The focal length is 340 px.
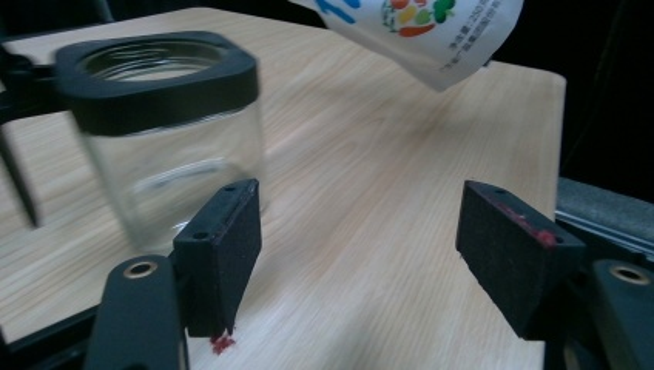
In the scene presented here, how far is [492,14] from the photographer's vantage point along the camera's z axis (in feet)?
0.704

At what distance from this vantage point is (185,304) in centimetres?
6.7

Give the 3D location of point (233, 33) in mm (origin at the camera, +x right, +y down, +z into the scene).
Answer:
(-135, -219, 480)

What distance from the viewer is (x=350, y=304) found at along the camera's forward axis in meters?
0.145

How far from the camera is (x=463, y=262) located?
6.48 inches

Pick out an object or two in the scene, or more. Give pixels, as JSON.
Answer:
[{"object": "glass jar", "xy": [165, 130]}]

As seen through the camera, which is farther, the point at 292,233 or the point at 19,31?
the point at 19,31

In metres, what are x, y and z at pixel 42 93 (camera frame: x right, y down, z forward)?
(-0.102, -0.033, 0.119)

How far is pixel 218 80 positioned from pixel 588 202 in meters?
1.533

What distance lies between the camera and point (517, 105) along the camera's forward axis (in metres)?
0.316

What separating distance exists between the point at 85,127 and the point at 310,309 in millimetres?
110

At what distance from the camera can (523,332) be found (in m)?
0.071

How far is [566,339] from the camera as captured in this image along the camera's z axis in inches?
2.52

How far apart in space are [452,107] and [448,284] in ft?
0.657

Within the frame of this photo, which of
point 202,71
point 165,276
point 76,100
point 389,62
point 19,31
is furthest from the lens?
point 19,31

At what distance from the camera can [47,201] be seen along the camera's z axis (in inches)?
7.46

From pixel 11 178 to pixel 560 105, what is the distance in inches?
16.00

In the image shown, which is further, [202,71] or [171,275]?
[202,71]
